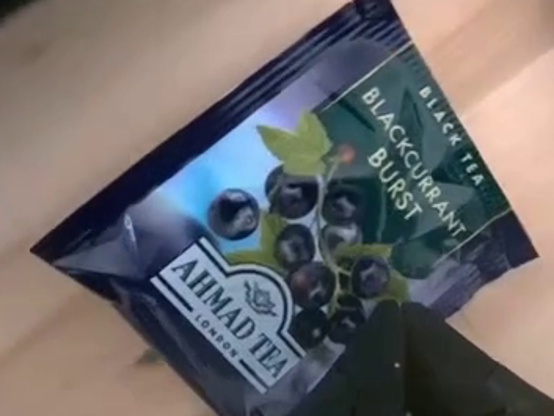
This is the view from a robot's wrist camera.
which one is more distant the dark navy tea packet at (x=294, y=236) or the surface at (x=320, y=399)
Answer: the dark navy tea packet at (x=294, y=236)
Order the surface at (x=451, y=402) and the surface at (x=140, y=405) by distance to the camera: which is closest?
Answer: The surface at (x=451, y=402) is in front.
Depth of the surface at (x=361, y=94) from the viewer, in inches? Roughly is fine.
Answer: About 4 inches.
